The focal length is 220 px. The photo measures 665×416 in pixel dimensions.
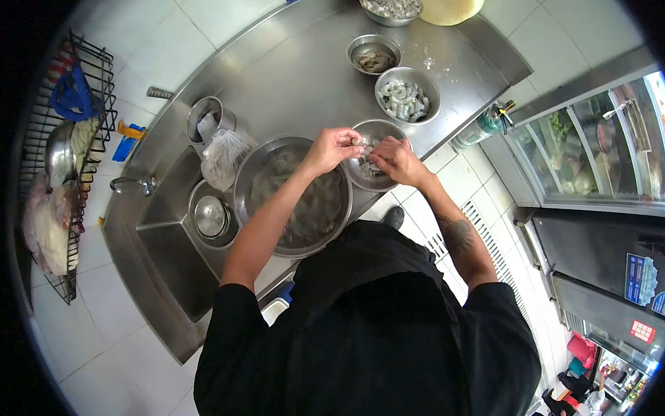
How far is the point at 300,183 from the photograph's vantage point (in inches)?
15.95

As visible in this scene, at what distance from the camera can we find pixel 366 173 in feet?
2.013

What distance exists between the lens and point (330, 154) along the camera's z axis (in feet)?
1.344

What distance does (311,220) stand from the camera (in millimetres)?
588

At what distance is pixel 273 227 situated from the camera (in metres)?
0.393

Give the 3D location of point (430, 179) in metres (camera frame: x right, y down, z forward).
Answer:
(0.196, -0.058, 0.415)

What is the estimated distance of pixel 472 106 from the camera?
0.594 metres

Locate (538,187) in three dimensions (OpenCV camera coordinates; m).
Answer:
(1.385, -0.160, 1.009)

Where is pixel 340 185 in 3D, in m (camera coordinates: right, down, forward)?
(0.020, -0.057, 0.571)

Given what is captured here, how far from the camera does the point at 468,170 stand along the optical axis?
4.533 feet

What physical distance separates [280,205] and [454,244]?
34.8 cm

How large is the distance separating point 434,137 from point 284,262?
0.608 meters

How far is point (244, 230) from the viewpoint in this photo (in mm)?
376

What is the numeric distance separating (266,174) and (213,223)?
0.527m

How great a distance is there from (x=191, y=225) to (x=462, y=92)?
4.267 ft

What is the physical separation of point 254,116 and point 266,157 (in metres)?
0.301

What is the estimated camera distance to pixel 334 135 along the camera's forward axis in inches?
16.08
